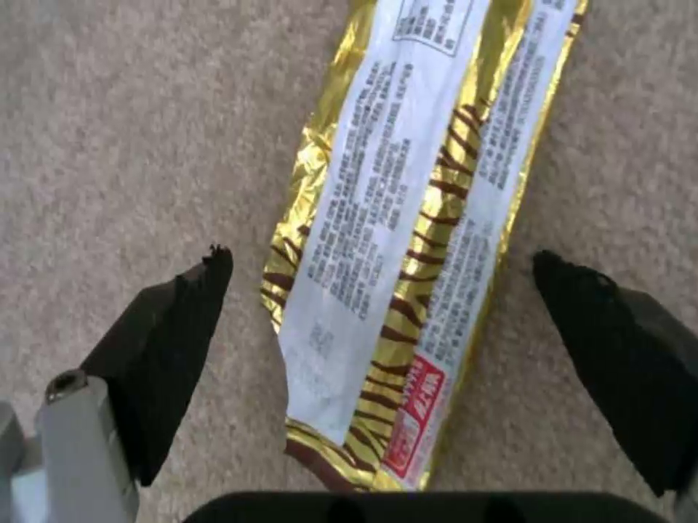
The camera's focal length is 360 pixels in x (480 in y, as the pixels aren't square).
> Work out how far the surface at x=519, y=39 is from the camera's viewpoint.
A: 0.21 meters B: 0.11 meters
B: 0.11 meters
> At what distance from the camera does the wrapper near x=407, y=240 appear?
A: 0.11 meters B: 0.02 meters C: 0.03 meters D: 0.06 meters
A: 0.11 meters
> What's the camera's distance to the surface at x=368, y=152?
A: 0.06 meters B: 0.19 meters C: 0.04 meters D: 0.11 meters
D: 0.11 meters
